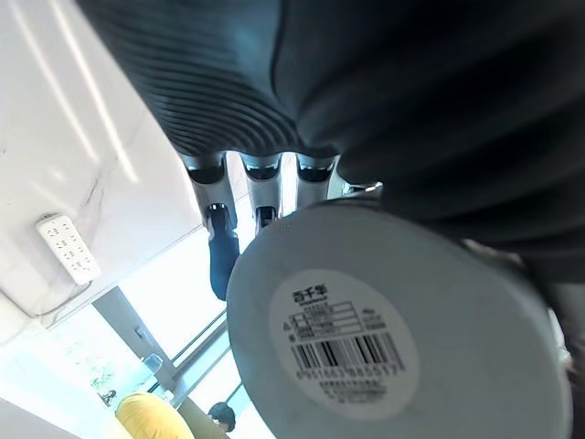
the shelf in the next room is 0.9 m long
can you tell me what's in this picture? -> a black robot hand with metallic finger joints is holding a round pale object with a barcode sticker on it, in a bright room with a power strip and windows nearby.
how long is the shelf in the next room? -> 0.9 m
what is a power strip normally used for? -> it's used to plug several electrical devices into one outlet.
Looking at this photo, is the spot at column 100, row 122 or the white barcode label @ column 343, row 333 farther from where the picture was taken? -> The spot at column 100, row 122
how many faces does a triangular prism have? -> a triangular prism has five faces.
